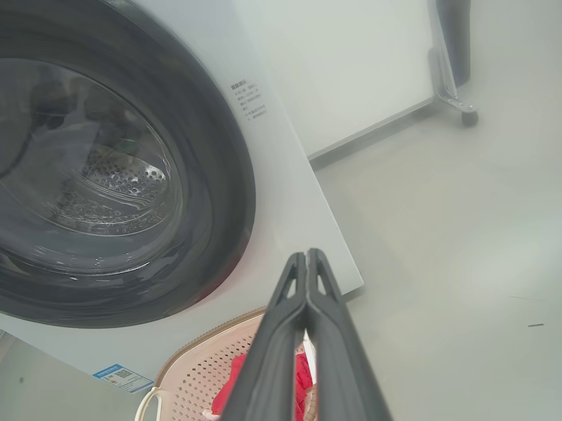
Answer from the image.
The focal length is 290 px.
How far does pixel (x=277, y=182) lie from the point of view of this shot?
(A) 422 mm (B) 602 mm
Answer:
A
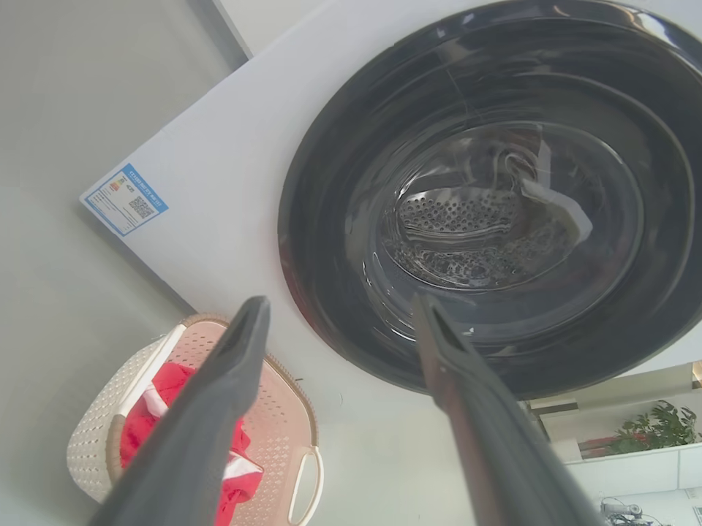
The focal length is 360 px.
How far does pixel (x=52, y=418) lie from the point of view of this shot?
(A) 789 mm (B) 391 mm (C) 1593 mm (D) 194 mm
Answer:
B
